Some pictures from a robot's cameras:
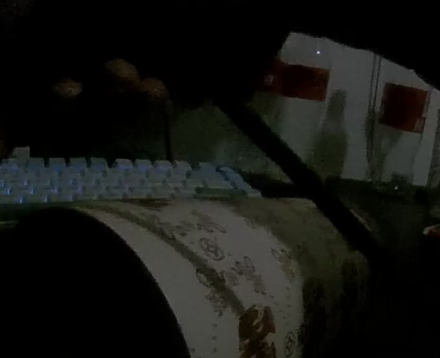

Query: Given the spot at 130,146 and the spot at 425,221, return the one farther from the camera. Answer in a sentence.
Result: In terms of distance to the camera, between the spot at 130,146 and the spot at 425,221 the larger belongs to the spot at 130,146.
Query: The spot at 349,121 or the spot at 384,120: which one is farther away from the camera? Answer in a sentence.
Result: Of the pair the spot at 349,121 and the spot at 384,120, the one farther out is the spot at 349,121.
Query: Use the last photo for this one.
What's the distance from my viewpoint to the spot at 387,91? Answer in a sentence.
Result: The spot at 387,91 sits 63.1 centimetres from the camera.
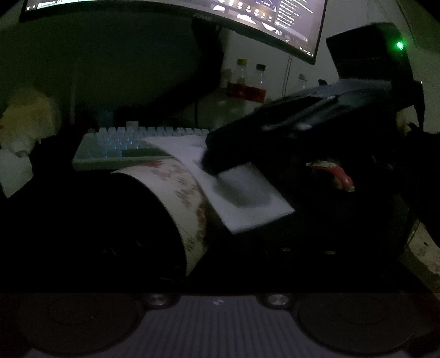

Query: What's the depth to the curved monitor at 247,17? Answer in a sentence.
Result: The image puts the curved monitor at 247,17 at a depth of 26.9 centimetres.
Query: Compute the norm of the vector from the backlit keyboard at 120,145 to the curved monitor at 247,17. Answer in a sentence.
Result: The distance of the backlit keyboard at 120,145 from the curved monitor at 247,17 is about 31.9 centimetres.
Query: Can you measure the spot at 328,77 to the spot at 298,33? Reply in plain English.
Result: Straight-line distance, the spot at 328,77 to the spot at 298,33: 52.6 centimetres.
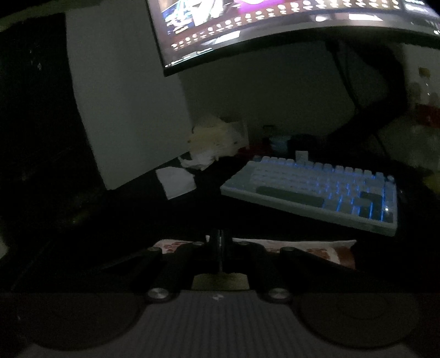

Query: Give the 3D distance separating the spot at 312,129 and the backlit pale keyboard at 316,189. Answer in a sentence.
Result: Measured point to point, the spot at 312,129 and the backlit pale keyboard at 316,189 are 26.9 centimetres apart.
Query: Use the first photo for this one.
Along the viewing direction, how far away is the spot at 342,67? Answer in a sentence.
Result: The spot at 342,67 lies at roughly 71.5 centimetres from the camera.
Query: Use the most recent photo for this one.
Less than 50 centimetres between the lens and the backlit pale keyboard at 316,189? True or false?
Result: True.
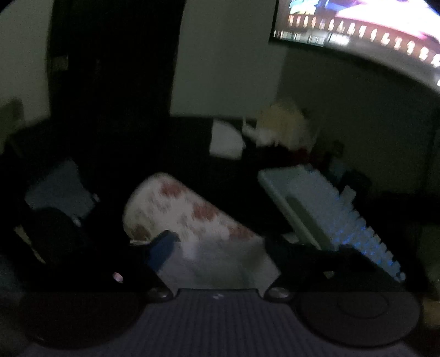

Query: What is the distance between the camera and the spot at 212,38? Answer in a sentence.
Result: The spot at 212,38 is at a depth of 96.5 centimetres.
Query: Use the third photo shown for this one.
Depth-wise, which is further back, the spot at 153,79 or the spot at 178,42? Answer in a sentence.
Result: Between the spot at 178,42 and the spot at 153,79, the one that lies farther from the camera is the spot at 153,79.
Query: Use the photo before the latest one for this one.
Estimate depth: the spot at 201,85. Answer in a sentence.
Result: Seen from the camera, the spot at 201,85 lies at a depth of 68.6 centimetres.
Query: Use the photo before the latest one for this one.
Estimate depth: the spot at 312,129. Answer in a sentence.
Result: The range from the camera to the spot at 312,129 is 49.7 centimetres.
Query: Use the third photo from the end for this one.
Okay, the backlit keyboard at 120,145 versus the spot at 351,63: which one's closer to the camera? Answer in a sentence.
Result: Of the backlit keyboard at 120,145 and the spot at 351,63, nearest the camera position is the spot at 351,63.
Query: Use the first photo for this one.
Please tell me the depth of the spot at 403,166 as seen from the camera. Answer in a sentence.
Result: From the lens, the spot at 403,166 is about 64.9 centimetres away.
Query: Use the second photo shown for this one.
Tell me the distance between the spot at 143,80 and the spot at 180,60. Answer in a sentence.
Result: Between the spot at 143,80 and the spot at 180,60, the distance is 11.5 centimetres.
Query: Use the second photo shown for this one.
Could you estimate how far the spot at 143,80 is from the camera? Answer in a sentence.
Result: The range from the camera to the spot at 143,80 is 46.9 centimetres.
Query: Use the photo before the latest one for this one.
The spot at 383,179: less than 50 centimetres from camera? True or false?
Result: True.
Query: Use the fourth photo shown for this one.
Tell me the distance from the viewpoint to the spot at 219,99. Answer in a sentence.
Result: Measured from the camera, the spot at 219,99 is 115.4 centimetres away.
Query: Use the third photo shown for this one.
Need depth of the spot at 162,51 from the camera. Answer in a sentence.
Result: The distance from the camera to the spot at 162,51 is 35.5 centimetres.
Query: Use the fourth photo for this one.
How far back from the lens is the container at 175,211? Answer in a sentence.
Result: The estimated depth of the container at 175,211 from the camera is 16.3 centimetres.
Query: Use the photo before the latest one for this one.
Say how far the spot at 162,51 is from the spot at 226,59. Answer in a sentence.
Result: In the real scene, the spot at 162,51 and the spot at 226,59 are separated by 27.9 centimetres, point to point.
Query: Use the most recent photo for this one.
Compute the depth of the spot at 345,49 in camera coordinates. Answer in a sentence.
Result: The camera sees the spot at 345,49 at a depth of 20.0 centimetres.
